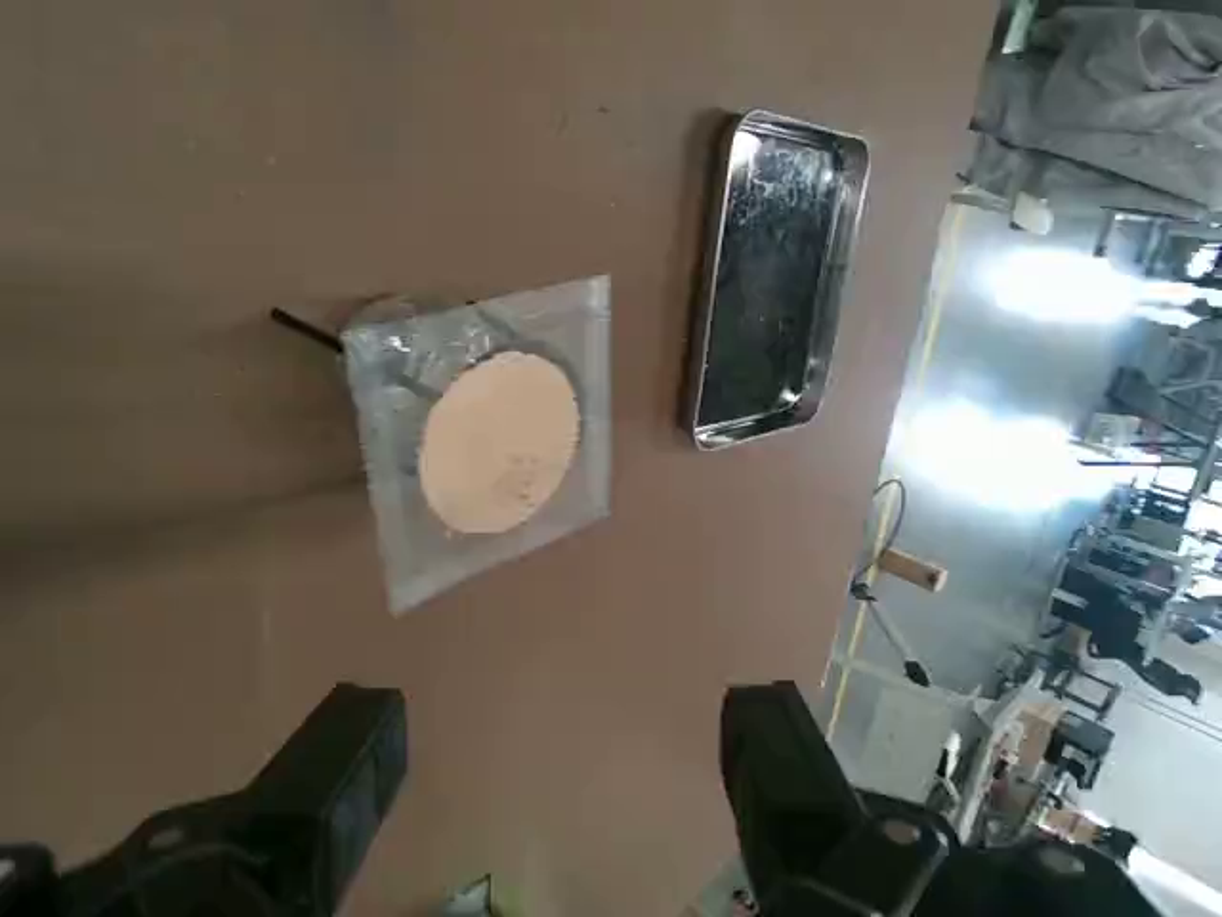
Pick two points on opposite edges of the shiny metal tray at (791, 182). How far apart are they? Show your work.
Physical span ≈ 26.7 cm
Edge pixels: (741, 440), (803, 123)
Apparent span = sqrt((803 - 741)^2 + (440 - 123)^2) = 323 px
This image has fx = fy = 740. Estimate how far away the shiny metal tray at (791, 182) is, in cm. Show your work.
Depth = focal length * physical span / apparent span = 740 * 26.7 / 323 = 61.2 cm
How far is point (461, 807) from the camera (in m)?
0.575
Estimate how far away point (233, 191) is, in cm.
33.0
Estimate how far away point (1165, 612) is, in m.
5.509
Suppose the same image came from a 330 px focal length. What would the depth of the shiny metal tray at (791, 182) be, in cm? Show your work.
Depth = focal length * physical span / apparent span = 330 * 26.7 / 323 = 27.3 cm
